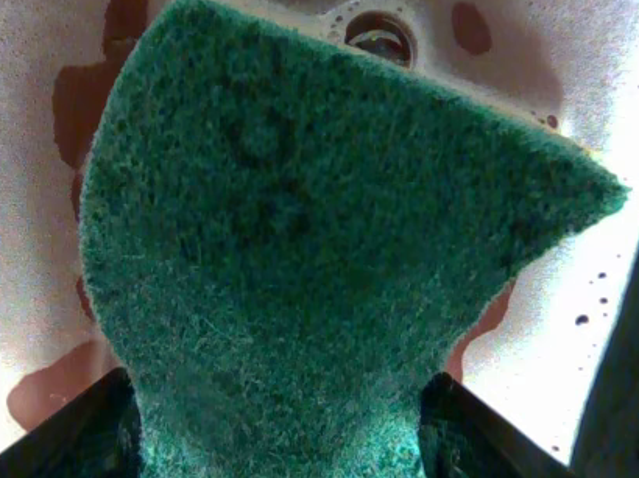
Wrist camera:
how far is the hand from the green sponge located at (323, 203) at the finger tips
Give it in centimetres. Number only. 4.5
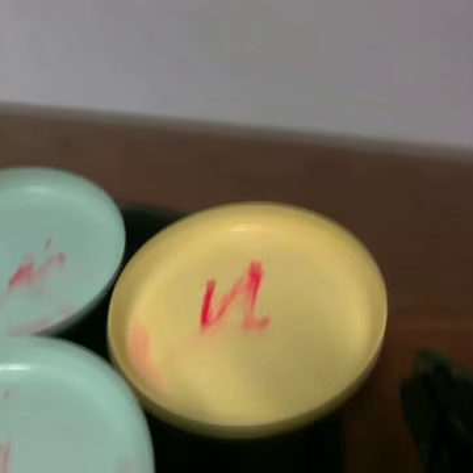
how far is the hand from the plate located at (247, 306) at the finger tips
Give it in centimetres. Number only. 21.5
